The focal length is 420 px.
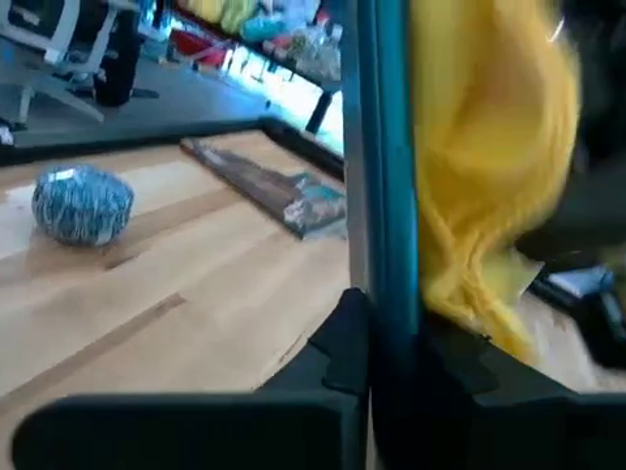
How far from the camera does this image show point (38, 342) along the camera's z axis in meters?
0.248

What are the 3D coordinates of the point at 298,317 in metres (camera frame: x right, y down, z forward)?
(-0.012, 0.070, 0.359)

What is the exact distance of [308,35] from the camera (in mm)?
2294

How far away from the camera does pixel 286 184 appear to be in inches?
22.88

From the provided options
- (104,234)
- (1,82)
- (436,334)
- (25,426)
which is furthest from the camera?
(1,82)

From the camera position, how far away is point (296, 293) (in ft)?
1.285

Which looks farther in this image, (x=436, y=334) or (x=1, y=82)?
(x=1, y=82)

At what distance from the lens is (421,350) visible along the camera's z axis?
79mm

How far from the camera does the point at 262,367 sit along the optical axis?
0.297 m

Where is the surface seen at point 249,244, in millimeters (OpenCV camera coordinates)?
(-62, 10, 429)

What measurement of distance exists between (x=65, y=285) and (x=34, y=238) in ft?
0.177

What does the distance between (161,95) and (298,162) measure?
3.147 m

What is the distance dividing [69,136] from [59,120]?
227.4cm

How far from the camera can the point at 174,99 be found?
3.480 meters

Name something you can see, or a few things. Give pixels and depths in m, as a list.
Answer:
- tablet (382, 145): 0.086 m

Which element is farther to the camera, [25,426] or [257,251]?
[257,251]

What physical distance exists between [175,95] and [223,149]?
332.9cm

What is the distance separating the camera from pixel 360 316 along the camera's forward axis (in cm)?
8.6
